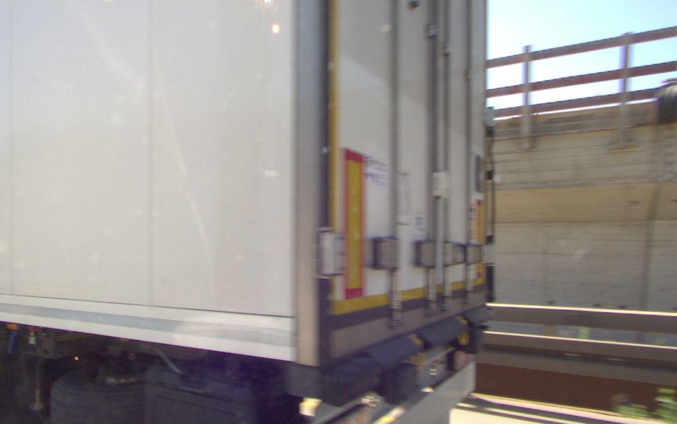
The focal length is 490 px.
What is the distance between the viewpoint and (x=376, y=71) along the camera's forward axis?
1.66m

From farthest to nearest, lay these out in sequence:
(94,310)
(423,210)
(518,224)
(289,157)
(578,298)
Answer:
(578,298) > (518,224) > (94,310) > (423,210) > (289,157)

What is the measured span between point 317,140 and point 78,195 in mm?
1489

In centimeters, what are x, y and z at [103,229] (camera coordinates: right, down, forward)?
(-114, 8, 230)

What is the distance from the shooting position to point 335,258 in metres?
1.56

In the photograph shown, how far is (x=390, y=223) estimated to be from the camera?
157 cm

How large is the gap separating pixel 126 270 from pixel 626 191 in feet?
26.7

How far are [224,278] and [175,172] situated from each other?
0.52 m

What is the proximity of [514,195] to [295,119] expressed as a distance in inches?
95.1

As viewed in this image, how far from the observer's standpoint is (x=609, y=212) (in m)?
8.72

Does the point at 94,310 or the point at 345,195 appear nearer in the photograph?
the point at 345,195

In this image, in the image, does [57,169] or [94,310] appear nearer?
[94,310]

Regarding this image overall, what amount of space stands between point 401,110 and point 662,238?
8.74m

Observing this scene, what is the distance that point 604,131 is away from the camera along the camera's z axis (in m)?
8.13

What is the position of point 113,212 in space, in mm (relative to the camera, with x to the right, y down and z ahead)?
(-1071, 4, 2273)

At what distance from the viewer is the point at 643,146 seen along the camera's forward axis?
792cm

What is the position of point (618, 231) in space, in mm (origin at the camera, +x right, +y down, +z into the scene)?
(4970, 355, 8898)

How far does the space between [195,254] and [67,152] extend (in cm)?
101

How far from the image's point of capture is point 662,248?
8.59 meters

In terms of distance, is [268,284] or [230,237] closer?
[268,284]

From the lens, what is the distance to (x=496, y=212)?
3125 mm

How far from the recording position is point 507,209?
3.27m

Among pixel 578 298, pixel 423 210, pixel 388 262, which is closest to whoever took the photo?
pixel 388 262
